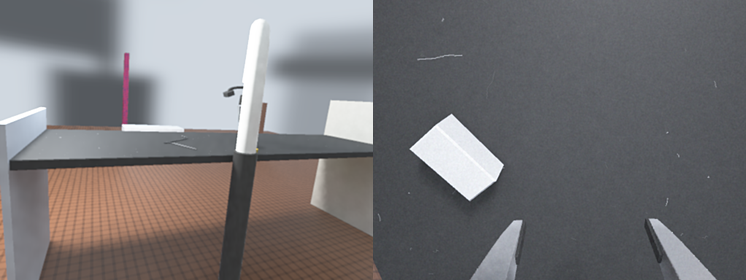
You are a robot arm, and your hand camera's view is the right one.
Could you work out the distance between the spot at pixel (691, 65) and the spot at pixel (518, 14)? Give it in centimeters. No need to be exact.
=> 14
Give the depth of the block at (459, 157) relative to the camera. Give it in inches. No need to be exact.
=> 8
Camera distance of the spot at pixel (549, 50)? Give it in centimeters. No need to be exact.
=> 21
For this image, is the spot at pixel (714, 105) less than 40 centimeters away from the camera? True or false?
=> True.
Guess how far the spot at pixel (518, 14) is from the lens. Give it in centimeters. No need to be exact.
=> 21
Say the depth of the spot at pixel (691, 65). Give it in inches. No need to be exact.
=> 8
